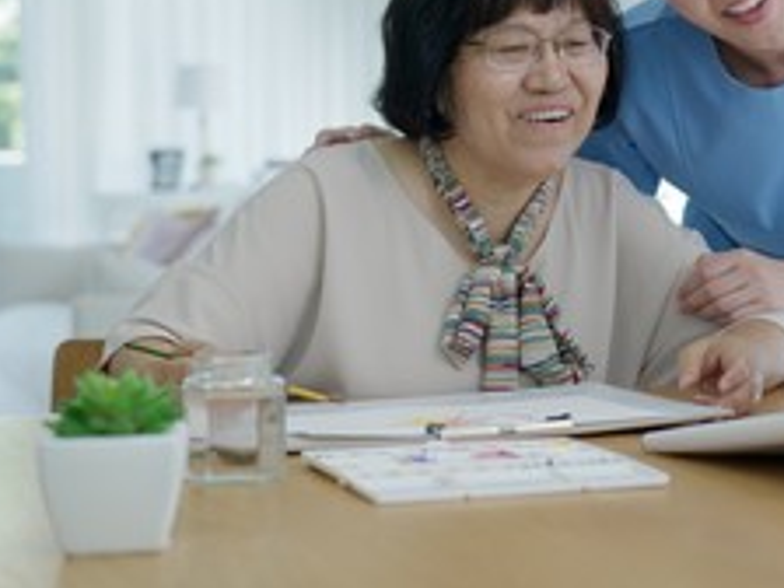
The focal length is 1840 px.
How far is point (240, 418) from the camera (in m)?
1.311
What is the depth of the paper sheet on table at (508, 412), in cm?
156.8
